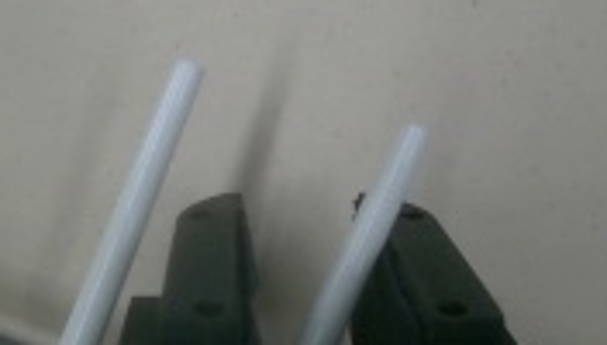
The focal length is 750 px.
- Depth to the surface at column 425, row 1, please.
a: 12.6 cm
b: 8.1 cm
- a
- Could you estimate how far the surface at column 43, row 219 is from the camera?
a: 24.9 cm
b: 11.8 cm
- b
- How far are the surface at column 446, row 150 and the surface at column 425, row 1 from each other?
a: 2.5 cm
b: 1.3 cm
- a
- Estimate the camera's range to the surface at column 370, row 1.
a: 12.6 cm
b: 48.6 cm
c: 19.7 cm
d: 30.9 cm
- a
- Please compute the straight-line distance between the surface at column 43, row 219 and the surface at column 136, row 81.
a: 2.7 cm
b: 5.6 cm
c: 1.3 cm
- a
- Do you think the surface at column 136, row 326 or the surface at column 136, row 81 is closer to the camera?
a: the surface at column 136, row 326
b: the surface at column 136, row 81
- a
